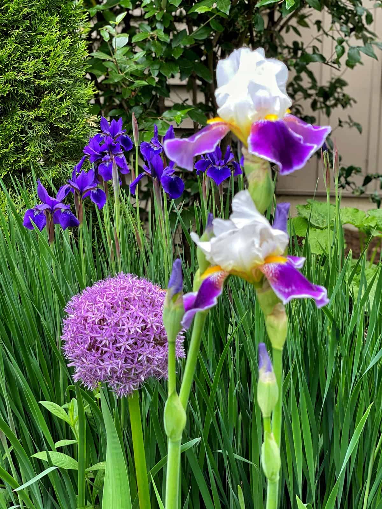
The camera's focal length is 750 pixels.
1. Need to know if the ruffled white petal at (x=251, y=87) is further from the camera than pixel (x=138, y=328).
no
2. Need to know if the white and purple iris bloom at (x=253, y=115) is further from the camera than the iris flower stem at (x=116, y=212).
no
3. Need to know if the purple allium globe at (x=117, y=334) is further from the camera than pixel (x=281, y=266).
yes
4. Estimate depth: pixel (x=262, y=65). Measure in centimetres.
54.7 cm or so.
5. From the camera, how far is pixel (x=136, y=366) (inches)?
It's about 26.7 in away.
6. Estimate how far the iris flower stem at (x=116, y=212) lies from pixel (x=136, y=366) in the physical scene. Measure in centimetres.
Looks like 37.5 cm.
